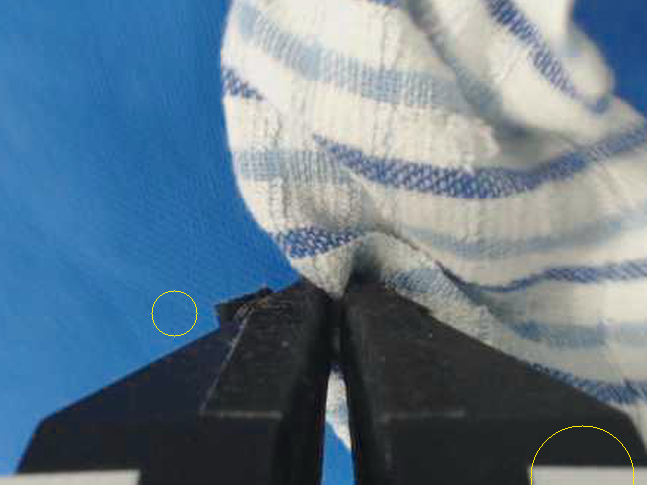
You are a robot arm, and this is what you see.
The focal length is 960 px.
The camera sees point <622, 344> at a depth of 17 centimetres.
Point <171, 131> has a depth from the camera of 18 centimetres.
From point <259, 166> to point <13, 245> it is 5 centimetres.
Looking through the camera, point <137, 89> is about 18 centimetres away.
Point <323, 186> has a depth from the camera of 16 centimetres.
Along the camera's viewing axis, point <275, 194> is 16 centimetres out.
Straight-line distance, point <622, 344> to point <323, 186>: 6 centimetres.
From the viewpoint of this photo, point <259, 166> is 16 centimetres away.
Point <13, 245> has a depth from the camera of 18 centimetres.
